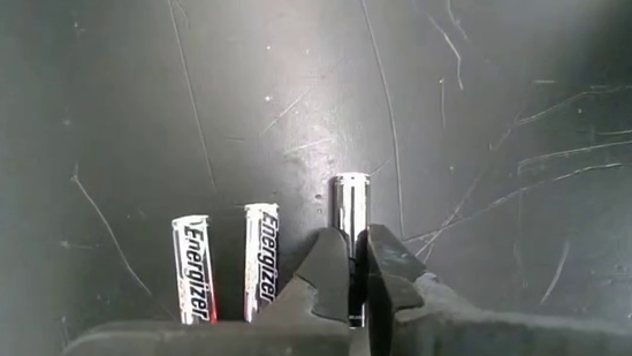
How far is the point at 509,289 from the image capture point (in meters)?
0.11

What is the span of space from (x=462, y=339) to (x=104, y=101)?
3.79 inches

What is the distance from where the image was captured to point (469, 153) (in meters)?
0.11

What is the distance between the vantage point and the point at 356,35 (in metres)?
0.11

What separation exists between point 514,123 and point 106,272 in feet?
0.41

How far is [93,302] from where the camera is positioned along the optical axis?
3.46 inches

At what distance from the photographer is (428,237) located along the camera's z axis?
107 mm

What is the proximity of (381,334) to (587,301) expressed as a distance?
86 mm

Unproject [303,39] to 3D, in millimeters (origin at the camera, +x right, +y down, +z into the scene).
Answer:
(-4, -39, 107)

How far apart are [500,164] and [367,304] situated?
0.222 feet

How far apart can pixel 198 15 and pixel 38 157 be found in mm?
55

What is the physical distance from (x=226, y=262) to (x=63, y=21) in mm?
75

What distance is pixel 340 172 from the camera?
10.4 cm

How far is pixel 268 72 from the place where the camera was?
104mm

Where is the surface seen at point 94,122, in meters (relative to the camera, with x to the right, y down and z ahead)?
(-0.056, -0.014, 0.093)

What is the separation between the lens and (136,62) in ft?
0.32

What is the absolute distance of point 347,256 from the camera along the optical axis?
8.7 cm

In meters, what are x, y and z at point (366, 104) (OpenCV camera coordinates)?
(0.014, -0.021, 0.108)
